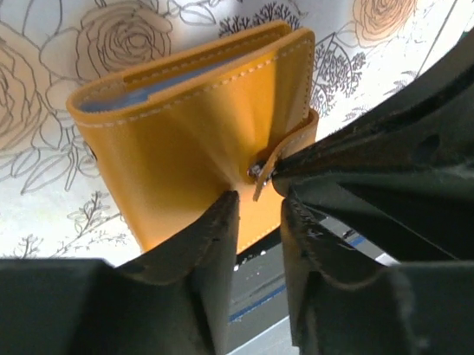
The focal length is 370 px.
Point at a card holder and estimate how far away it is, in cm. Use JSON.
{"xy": [191, 120], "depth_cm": 10.8}
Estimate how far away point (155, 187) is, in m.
0.12
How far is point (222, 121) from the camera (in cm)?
11.6
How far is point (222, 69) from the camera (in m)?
0.11
